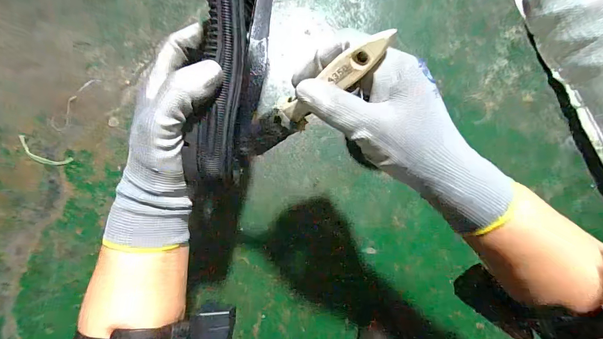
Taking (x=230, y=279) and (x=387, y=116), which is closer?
(x=387, y=116)

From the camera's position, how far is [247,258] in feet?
1.521

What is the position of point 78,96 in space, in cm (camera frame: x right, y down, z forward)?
(-31.4, -10.3, 44.7)

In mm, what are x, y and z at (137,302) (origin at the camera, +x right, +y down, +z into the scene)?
(-118, 95, 228)

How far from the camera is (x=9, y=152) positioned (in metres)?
0.451

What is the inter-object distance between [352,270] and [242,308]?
17.1cm

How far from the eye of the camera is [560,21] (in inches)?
18.47

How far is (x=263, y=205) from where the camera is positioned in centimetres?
46.8

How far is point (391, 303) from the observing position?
0.461 metres

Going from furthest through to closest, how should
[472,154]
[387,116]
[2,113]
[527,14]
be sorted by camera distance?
1. [527,14]
2. [2,113]
3. [472,154]
4. [387,116]

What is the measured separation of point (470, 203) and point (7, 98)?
0.602m

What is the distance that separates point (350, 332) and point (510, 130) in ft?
1.375

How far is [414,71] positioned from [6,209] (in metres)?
0.566

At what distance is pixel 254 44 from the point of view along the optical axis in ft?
0.957

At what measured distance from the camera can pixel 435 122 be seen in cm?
20.9

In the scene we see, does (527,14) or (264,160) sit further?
(527,14)

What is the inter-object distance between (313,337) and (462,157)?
37.6cm

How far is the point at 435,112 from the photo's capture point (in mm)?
209

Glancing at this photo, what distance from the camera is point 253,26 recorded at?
292mm

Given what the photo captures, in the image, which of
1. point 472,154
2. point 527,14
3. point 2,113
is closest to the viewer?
point 472,154

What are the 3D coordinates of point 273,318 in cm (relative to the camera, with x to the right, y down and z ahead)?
(-4.0, 21.8, 46.3)

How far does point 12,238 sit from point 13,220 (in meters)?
0.026

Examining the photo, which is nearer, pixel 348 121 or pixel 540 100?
pixel 348 121
